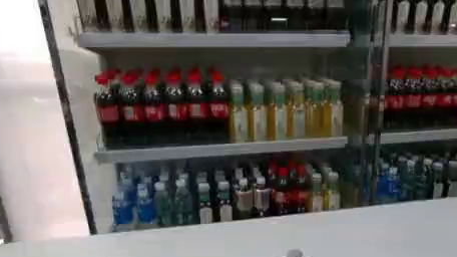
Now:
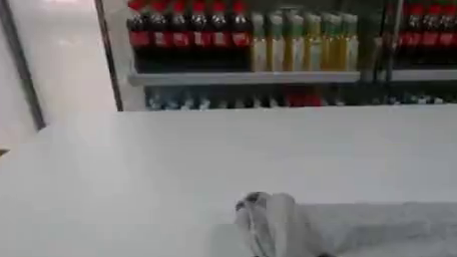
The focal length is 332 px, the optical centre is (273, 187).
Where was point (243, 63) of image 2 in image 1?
[222, 134]
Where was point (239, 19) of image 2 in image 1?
[216, 89]
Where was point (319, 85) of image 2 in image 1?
[303, 150]
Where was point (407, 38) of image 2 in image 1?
[391, 102]
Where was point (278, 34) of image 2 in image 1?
[259, 103]
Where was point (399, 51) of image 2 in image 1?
[385, 115]
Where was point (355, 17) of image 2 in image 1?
[338, 83]
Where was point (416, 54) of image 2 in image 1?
[402, 117]
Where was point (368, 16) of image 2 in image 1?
[350, 81]
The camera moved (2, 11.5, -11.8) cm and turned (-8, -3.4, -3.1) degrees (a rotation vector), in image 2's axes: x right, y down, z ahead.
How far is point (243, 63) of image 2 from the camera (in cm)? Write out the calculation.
Match in image 1: (222, 134)
Lens distortion: small
Without the rotation = (222, 134) rotated by (8, 3.4, 3.1) degrees = (245, 83)
Parallax in y = 83 - 63 = 20 px
Pixels from centre = 83 - 187 = -104 px
Depth = (focal length * move down - pixels from centre * move ahead) / parallax = (332 * 11.5 - (-104) * (-11.8)) / 20 = (3818 - 1227.2) / 20 = 2590.8 / 20 = 129.5 cm
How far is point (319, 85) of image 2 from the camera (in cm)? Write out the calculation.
Match in image 1: (303, 150)
Lens distortion: small
Without the rotation = (303, 150) rotated by (8, 3.4, 3.1) degrees = (327, 104)
Parallax in y = 104 - 85 = 19 px
Pixels from centre = 104 - 187 = -83 px
Depth = (focal length * move down - pixels from centre * move ahead) / parallax = (332 * 11.5 - (-83) * (-11.8)) / 19 = (3818 - 979.4) / 19 = 2838.6 / 19 = 149.4 cm
